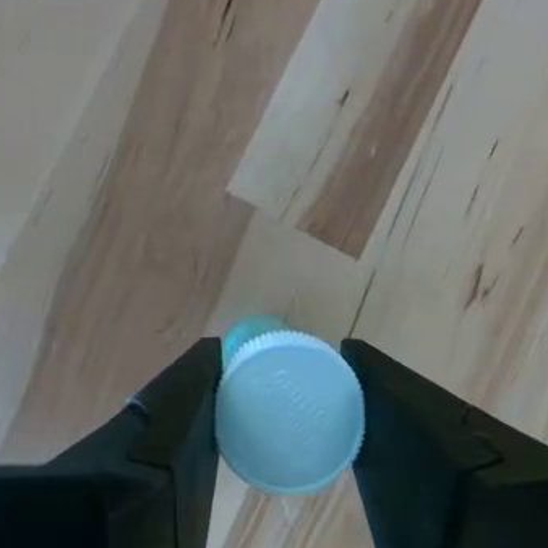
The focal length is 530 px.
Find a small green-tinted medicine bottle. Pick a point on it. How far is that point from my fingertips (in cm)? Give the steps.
Where the fingertips would meet: pixel (290, 365), depth ≈ 11.0 cm
Small green-tinted medicine bottle: pixel (286, 414), depth ≈ 8.8 cm
Forward = object depth - fingertip depth = 8.8 - 11.0 = -2.2 cm
Right of the fingertips ≈ -0.3 cm
Down from the fingertips ≈ 0.5 cm
Distance = √(forward² + right² + down²) = √((-2.2)² + (-0.3)² + 0.5²) = 2.3 cm
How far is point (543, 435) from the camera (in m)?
0.17
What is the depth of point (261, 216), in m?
0.16
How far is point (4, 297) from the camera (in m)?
0.15
